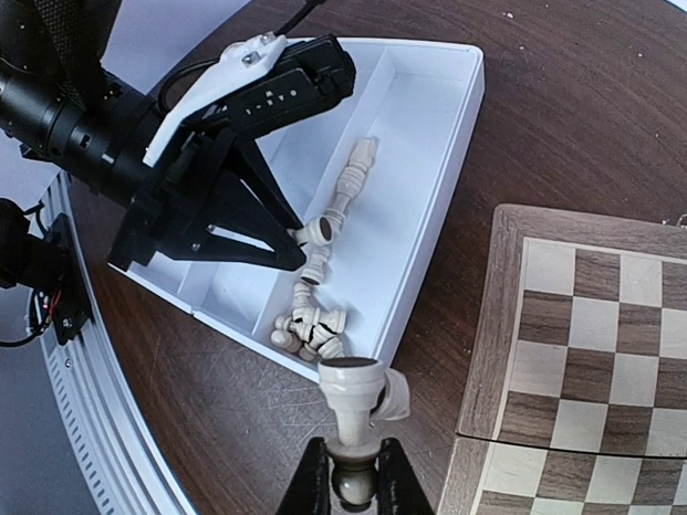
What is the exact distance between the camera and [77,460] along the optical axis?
0.296 meters

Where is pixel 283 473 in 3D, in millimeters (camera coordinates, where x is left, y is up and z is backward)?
(43, -153, -235)

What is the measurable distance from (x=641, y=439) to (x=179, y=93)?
57.7 centimetres

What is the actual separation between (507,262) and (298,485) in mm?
183

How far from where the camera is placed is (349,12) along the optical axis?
14.82 inches

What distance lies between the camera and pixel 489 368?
19.4cm

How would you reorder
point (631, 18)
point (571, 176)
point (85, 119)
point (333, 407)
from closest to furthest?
point (333, 407)
point (85, 119)
point (571, 176)
point (631, 18)

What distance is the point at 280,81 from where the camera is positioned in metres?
0.124

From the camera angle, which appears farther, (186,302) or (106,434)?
(106,434)

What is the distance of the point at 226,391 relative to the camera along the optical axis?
0.270 m

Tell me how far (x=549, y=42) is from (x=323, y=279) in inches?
11.89

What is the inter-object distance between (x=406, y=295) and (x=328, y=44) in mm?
147

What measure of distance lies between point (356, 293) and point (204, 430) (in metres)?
0.166

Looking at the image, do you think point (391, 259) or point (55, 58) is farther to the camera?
point (391, 259)

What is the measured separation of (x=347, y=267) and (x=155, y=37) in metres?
0.472

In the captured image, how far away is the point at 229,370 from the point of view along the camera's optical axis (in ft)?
0.902

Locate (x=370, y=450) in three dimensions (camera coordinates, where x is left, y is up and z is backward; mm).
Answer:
(-6, -47, -83)

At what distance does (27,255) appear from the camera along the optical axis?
32.5cm

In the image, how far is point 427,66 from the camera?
0.290 meters

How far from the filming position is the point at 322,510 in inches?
2.43

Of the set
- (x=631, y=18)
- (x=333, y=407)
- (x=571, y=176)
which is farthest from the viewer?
(x=631, y=18)

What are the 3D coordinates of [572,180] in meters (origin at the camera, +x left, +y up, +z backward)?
(-0.166, 0.056, -0.234)

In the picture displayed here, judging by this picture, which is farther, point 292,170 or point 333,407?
point 292,170
